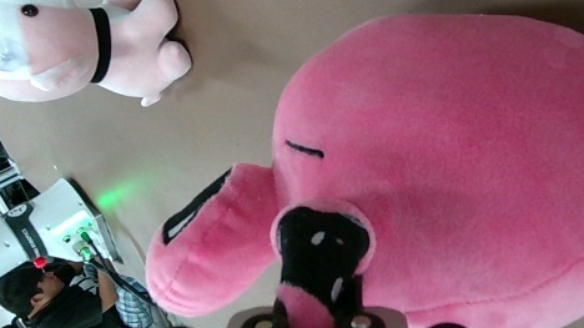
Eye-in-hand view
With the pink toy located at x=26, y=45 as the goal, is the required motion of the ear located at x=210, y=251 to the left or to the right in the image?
Left
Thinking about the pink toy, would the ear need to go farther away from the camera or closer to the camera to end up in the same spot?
Farther
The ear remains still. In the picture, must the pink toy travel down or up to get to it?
Down
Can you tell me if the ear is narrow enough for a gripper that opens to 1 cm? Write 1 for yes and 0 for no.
0
